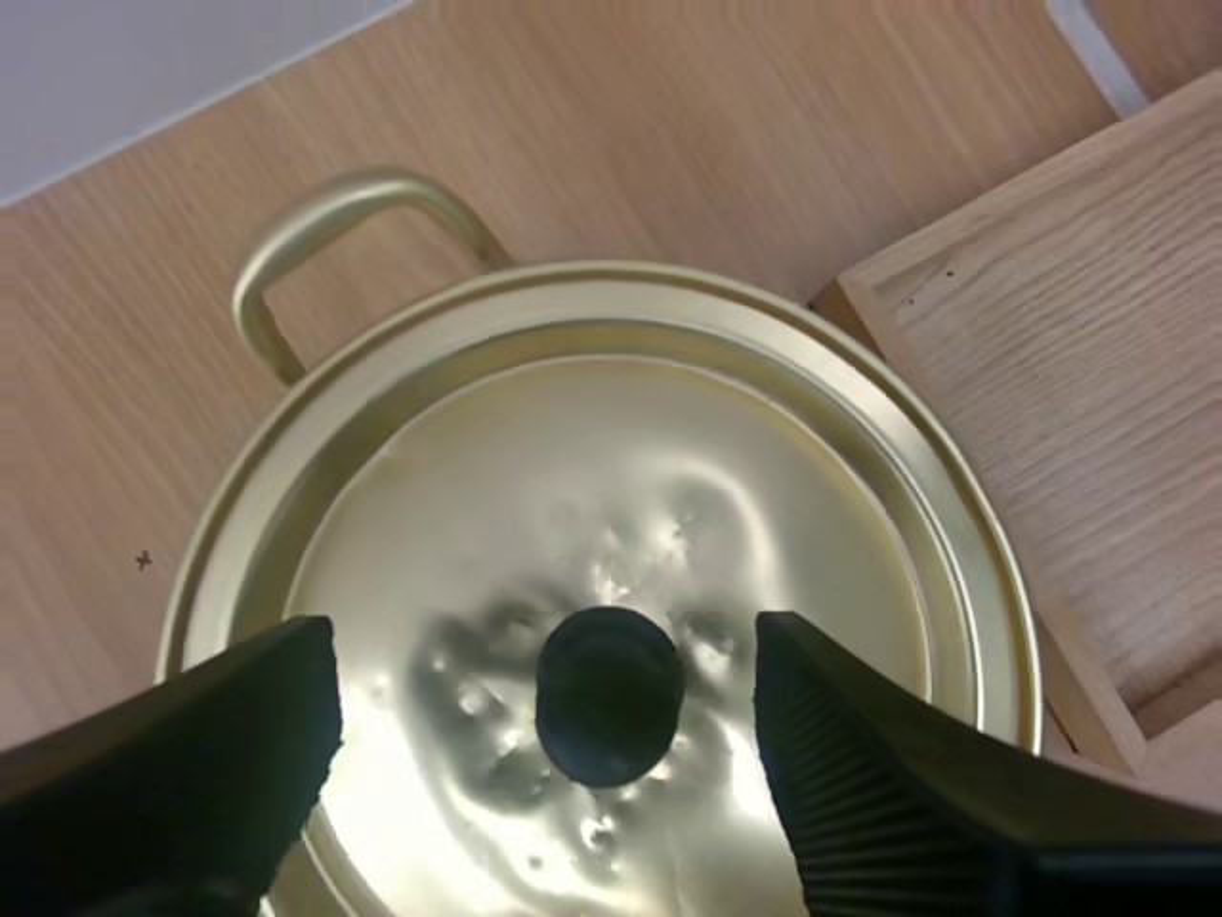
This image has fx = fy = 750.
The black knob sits 12cm from the camera.
